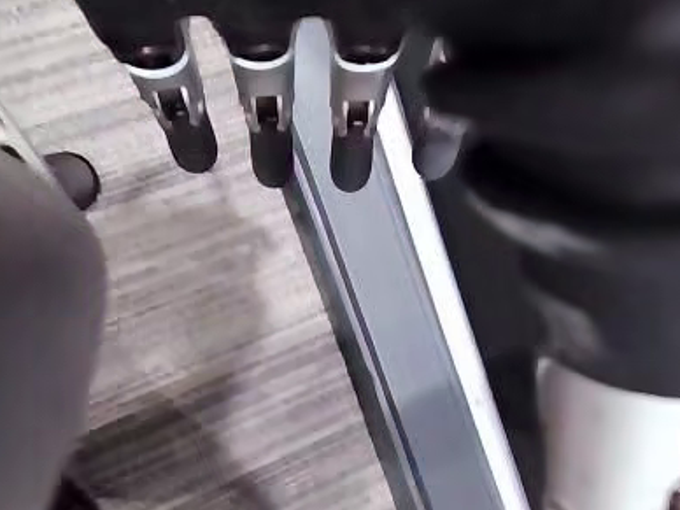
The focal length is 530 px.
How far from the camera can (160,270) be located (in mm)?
546

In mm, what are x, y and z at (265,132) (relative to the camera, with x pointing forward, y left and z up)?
(166, 23, 37)

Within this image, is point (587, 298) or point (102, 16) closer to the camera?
point (587, 298)

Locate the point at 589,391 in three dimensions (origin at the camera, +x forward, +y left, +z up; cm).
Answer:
(7.6, -3.6, -2.0)

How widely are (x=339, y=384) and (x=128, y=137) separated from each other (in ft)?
1.117

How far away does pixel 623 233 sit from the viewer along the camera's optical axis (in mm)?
61

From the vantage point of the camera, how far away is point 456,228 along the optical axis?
49.0cm

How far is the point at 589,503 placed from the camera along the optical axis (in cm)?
8.8

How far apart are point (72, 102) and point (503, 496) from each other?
56.2 centimetres

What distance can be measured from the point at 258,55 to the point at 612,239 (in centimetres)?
9.5

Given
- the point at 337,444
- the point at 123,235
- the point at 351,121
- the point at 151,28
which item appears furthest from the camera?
the point at 337,444

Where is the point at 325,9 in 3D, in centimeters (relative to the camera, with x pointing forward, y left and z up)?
(9.4, 0.3, 4.1)

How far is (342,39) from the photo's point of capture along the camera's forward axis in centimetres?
12.1

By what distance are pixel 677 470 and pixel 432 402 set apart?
409mm

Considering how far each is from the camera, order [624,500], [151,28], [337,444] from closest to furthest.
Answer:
[624,500], [151,28], [337,444]

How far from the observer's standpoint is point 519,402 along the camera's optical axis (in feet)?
1.611

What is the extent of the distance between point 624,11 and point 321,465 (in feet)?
1.923

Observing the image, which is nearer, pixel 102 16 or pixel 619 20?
pixel 619 20

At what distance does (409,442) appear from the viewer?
0.465m

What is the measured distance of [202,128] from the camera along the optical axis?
0.516ft

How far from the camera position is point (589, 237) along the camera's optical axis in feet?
0.210

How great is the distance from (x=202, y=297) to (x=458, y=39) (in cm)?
51.9

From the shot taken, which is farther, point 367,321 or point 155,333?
point 155,333
